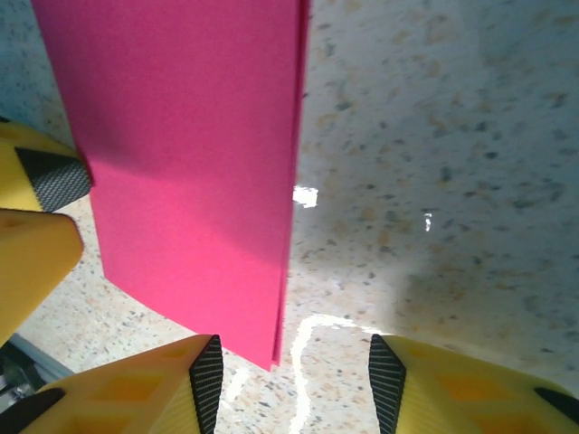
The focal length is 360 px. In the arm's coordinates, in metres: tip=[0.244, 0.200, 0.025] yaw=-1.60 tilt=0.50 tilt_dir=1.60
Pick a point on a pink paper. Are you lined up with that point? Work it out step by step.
Pink paper: at (182, 89)
Where the gripper would land: (326, 308)
Error right in the picture ~ -0.045 m
Error up in the picture ~ 0.061 m
Picture right, in the arm's axes = (cos(yaw), sin(yaw)) = (cos(-1.60), sin(-1.60)) = (-0.029, -1.000)
Picture up, in the arm's axes = (-sin(yaw), cos(yaw)) = (1.000, -0.029)
Move = error right * picture right + error up * picture up = -0.045 * (-0.029, -1.000) + 0.061 * (1.000, -0.029) = (0.062, 0.043) m
Goal = tip + move = (0.244, 0.200) + (0.062, 0.043) = (0.306, 0.243) m
Distance to move = sqrt(0.062**2 + 0.043**2) = 0.075 m
Lined up (within 0.02 m)? 0.075 >= 0.02, so no
